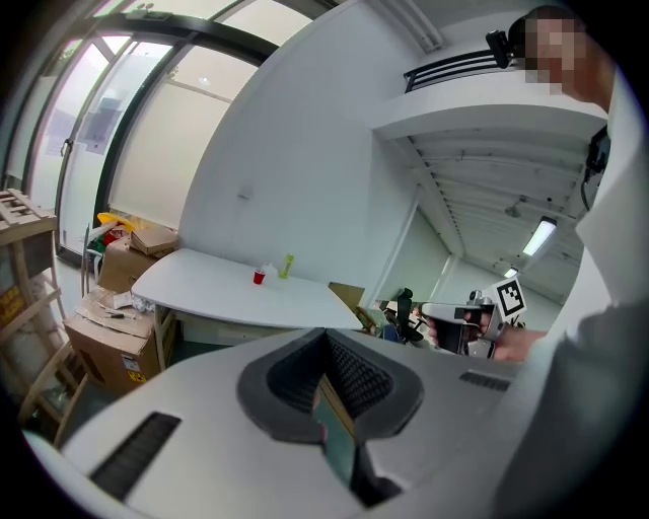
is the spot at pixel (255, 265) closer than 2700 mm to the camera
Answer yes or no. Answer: yes
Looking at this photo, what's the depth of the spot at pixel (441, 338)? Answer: 239 mm
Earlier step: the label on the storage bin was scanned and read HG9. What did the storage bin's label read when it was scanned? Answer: HG9
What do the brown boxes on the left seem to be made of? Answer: Cardboard
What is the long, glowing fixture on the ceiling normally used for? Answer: It is used to light up the room.
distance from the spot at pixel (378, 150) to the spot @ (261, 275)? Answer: 1665 mm
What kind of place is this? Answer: It is an indoor room with white walls and large glass doors or windows.
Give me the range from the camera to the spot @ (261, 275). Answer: 843 mm
